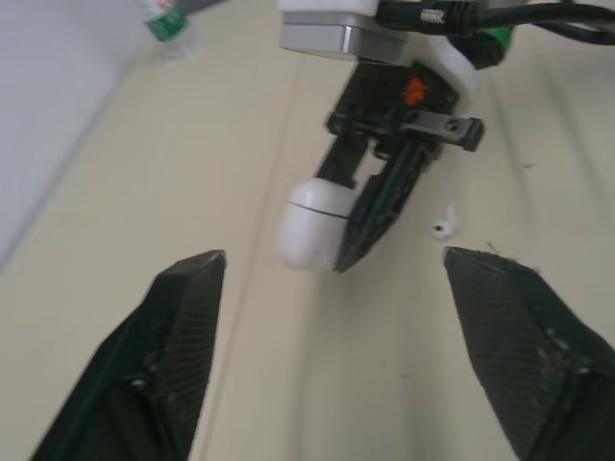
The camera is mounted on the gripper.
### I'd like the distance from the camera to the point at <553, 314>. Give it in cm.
About 6.6 centimeters.

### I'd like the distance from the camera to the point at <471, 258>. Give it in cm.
About 9.0 centimeters.

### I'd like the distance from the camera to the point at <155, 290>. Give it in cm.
About 7.3 centimeters.

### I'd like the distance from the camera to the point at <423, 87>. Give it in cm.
About 19.0 centimeters.

